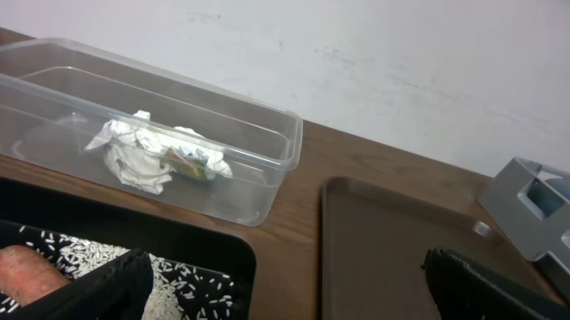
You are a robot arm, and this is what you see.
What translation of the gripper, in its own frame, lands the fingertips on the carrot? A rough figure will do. 17 cm left, 8 cm down and 6 cm forward.
